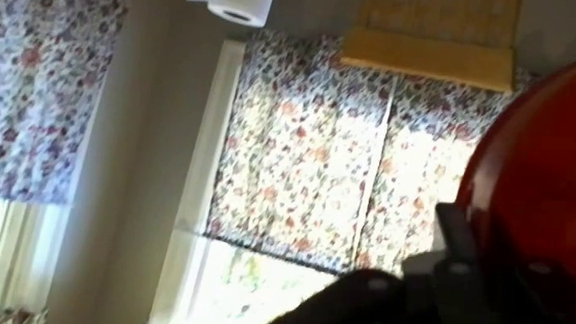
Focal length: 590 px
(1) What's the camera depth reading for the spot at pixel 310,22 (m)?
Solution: about 2.0 metres
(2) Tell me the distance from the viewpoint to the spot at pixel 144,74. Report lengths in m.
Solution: about 2.3 metres
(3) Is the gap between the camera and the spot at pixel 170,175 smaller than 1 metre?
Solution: no
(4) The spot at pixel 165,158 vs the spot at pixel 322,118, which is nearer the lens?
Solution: the spot at pixel 322,118
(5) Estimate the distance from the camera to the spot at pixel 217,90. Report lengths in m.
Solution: about 2.2 metres
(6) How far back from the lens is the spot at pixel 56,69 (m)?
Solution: about 2.0 metres
